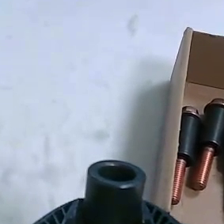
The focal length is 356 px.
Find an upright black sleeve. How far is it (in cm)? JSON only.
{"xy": [113, 217], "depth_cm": 12.1}
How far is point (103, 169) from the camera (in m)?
0.13
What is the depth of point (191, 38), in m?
0.24
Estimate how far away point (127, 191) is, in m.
0.12
